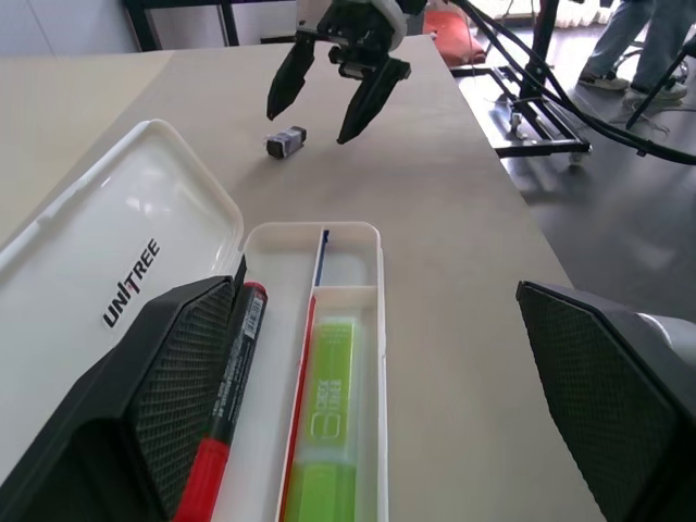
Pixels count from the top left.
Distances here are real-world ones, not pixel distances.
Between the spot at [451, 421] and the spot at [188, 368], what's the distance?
151 millimetres
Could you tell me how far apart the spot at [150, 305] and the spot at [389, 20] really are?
309 millimetres
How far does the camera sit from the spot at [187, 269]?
229 millimetres
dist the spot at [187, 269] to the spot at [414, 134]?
264 millimetres
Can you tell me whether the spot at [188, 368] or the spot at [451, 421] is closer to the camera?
the spot at [188, 368]
